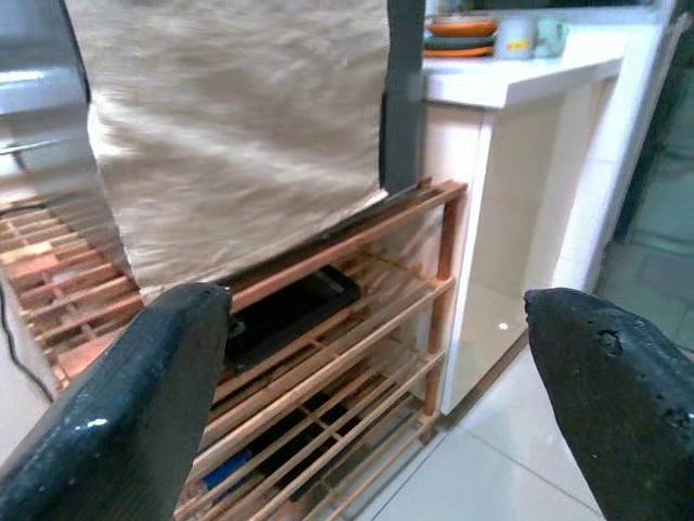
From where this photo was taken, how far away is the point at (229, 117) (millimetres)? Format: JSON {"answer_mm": 388}
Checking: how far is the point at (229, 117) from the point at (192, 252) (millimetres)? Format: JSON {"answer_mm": 127}
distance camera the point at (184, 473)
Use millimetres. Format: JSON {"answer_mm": 77}
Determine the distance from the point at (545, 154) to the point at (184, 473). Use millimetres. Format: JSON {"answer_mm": 879}
